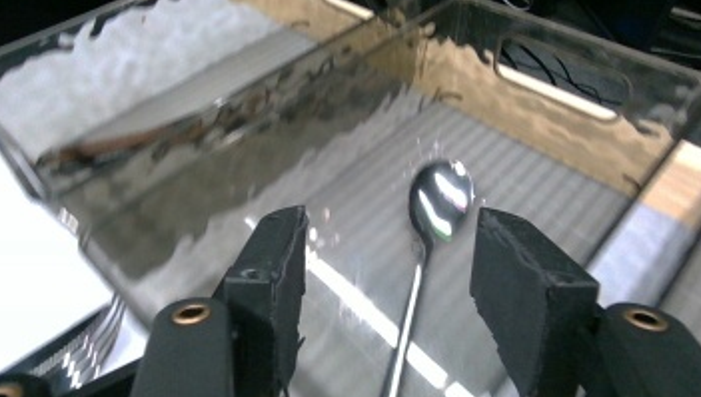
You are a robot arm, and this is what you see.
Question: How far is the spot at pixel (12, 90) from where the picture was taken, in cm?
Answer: The z-distance from the camera to the spot at pixel (12, 90) is 28.6 cm.

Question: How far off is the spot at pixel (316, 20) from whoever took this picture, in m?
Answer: The range from the camera to the spot at pixel (316, 20) is 0.396 m.

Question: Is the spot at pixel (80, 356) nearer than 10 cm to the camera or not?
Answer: No

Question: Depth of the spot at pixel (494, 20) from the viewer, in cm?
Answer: The distance from the camera to the spot at pixel (494, 20) is 27.1 cm.

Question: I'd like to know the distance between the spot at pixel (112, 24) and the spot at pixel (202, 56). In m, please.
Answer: The segment joining the spot at pixel (112, 24) and the spot at pixel (202, 56) has a length of 0.076 m.

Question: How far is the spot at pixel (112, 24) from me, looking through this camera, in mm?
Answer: From the viewpoint of this photo, the spot at pixel (112, 24) is 307 mm away.

